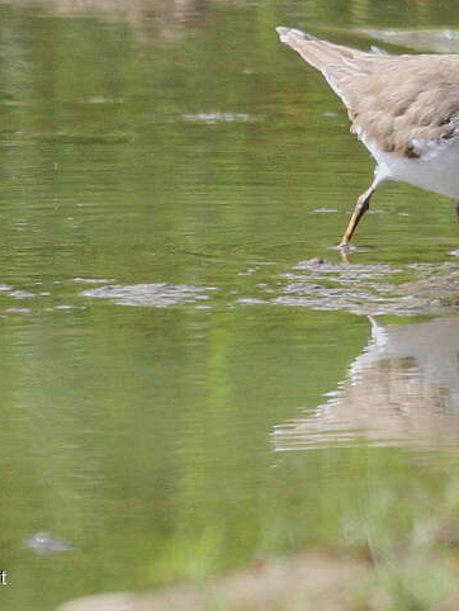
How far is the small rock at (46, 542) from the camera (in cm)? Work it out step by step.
Opposite edges: (24, 545), (72, 545)
Physical span ≈ 10.8 cm
Span in pixels = 72 - 24 = 48 px
Focal length ≈ 2220 px
Distance from the camera = focal length * physical span / span in pixels = 2220 * 10.8 / 48 = 499.5 cm
